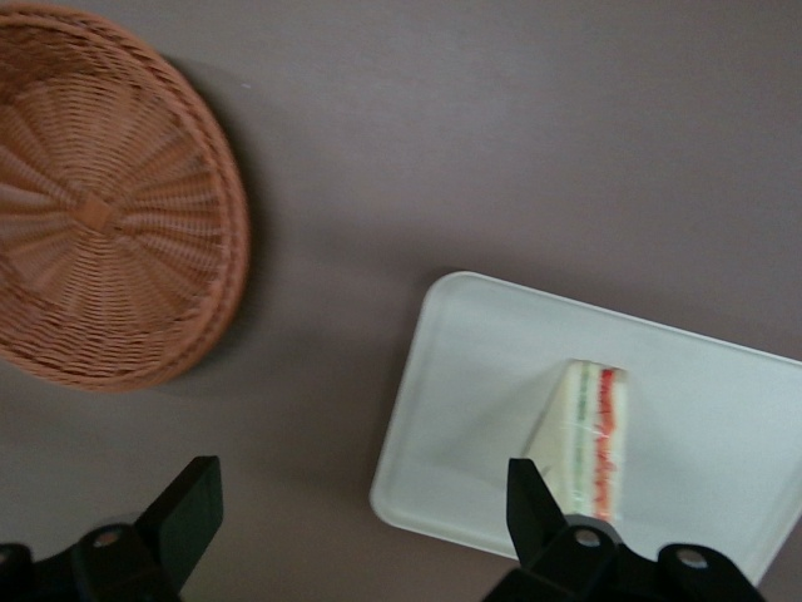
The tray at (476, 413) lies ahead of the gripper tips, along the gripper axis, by 26.7 centimeters.
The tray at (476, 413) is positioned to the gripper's right.
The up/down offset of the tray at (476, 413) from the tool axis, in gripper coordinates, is 8.9 centimeters down.
